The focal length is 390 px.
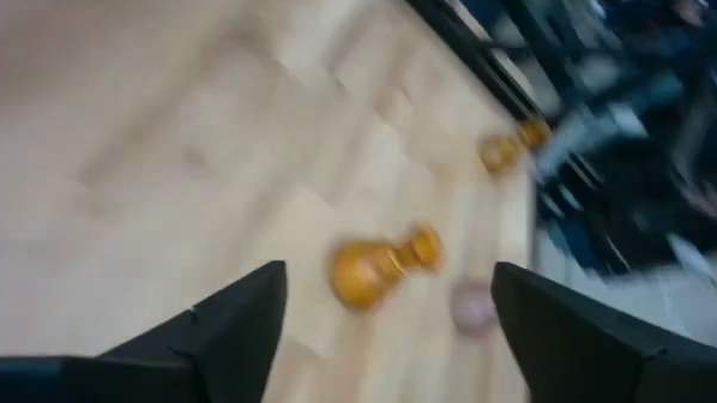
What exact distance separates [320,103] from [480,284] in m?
0.268

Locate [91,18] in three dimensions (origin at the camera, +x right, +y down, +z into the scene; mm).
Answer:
(-203, -139, 294)

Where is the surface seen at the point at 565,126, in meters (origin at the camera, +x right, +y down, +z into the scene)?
(0.382, -0.138, 0.719)

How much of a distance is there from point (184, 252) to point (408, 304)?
0.219 meters

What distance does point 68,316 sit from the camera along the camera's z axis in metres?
0.220

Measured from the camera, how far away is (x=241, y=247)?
30.2cm

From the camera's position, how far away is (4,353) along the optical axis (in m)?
0.198

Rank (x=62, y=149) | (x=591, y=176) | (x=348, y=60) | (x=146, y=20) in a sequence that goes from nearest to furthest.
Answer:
(x=62, y=149)
(x=146, y=20)
(x=348, y=60)
(x=591, y=176)

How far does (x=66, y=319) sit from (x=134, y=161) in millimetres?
112

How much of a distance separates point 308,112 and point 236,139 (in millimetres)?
94

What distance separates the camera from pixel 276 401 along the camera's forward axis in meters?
0.274

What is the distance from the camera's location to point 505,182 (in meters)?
0.614

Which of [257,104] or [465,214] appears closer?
[257,104]

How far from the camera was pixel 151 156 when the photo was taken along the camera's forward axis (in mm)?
284

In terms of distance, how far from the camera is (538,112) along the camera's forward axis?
765 millimetres

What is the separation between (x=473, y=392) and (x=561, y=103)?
59.1 centimetres

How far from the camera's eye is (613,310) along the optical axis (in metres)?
0.073

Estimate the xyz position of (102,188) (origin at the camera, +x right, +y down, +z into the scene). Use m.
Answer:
(-0.170, -0.008, 0.255)

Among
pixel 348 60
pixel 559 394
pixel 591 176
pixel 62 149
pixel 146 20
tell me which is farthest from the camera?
pixel 591 176

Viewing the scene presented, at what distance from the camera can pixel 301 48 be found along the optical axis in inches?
17.02

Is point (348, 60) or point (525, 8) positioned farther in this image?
point (525, 8)

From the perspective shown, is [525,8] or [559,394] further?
[525,8]

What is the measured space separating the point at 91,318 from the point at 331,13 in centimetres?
42.3
